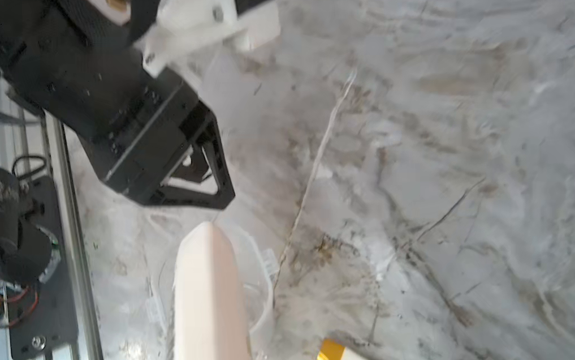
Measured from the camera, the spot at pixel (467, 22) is 0.51 m away.
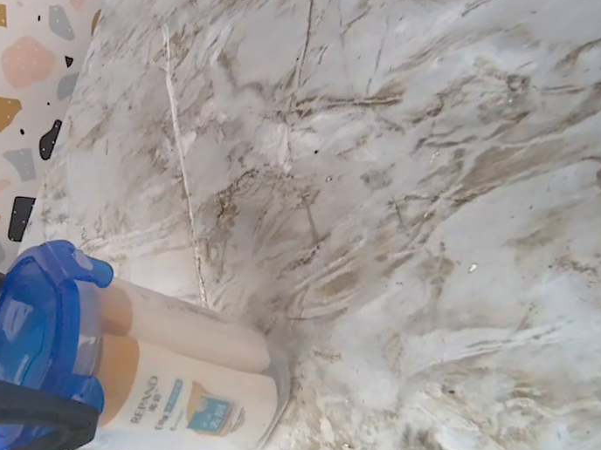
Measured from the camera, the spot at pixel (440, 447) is 0.26 m away.
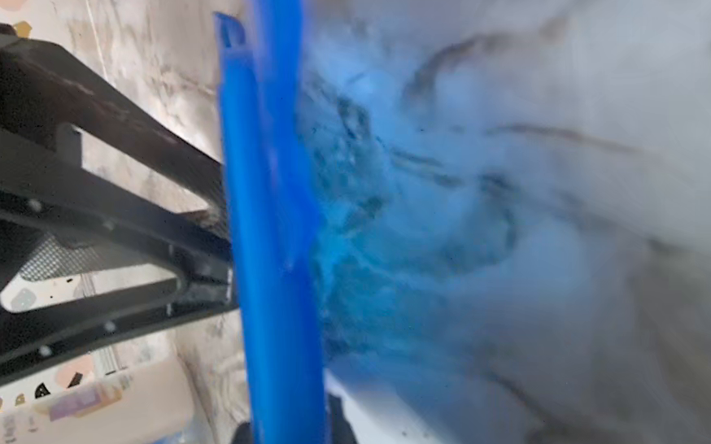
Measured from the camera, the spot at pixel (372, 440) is 0.13 m away.
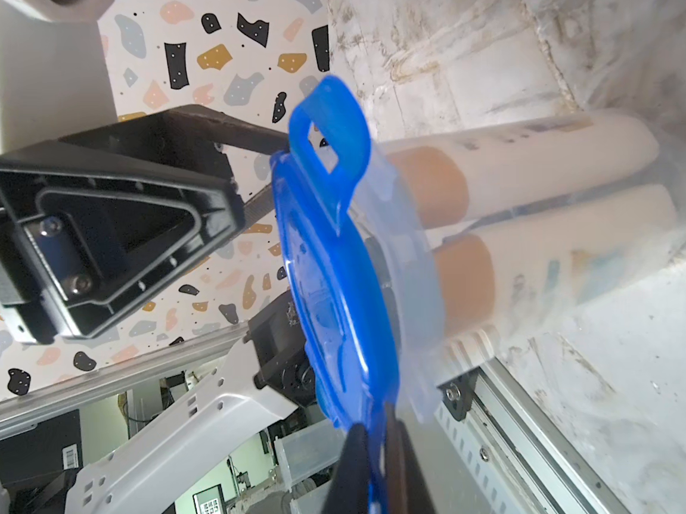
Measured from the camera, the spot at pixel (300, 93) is 0.57 m away.
